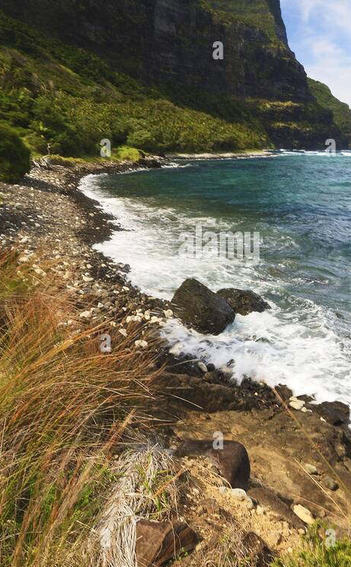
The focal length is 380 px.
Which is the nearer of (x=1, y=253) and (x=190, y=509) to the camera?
(x=190, y=509)

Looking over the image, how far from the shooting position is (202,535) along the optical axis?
2.84 metres

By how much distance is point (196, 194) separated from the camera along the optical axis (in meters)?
28.3

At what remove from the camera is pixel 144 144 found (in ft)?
191

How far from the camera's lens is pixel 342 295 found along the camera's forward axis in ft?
34.0

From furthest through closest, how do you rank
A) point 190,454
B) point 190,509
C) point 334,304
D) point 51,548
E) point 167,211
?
point 167,211, point 334,304, point 190,454, point 190,509, point 51,548

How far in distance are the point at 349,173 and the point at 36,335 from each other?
62860mm

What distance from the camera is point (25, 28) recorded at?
77.4 m

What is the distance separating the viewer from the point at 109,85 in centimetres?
7994

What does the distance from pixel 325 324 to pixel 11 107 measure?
119 feet

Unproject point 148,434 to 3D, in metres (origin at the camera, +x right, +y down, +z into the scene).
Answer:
(-0.25, 1.51, 3.83)

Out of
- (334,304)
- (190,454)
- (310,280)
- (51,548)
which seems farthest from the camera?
(310,280)

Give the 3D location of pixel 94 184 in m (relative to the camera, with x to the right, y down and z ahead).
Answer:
(-5.76, -7.41, 28.80)

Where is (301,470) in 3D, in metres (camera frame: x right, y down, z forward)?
(1.63, 2.39, 4.67)

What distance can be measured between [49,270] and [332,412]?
19.4ft

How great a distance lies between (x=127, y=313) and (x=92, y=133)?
131 ft

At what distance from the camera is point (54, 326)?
13.4 ft

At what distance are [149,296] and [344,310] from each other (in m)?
5.08

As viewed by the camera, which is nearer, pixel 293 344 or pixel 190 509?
pixel 190 509

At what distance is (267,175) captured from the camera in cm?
4589

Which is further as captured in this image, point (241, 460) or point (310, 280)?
point (310, 280)

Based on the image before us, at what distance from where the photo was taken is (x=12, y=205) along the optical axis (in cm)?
1484

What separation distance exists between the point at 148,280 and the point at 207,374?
4359 millimetres
